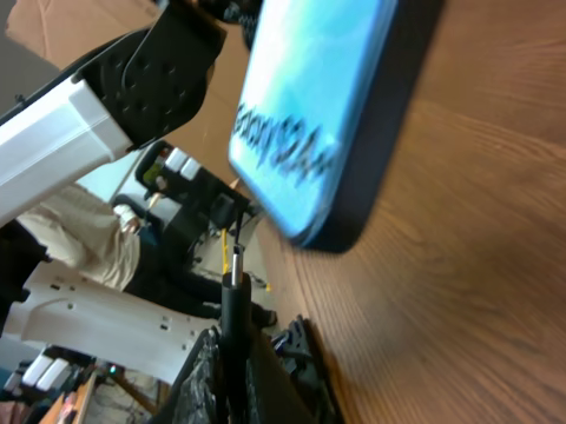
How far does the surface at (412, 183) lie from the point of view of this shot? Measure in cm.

That's 57.5 cm.

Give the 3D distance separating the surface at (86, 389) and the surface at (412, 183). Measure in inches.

Somewhere around 62.0 in.

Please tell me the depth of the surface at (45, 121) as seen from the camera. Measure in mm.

Its depth is about 228 mm.

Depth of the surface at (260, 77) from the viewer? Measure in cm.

Roughly 9.5 cm.

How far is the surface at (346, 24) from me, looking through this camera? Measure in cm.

Depth: 5.4 cm.

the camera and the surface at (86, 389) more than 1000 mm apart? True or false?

true

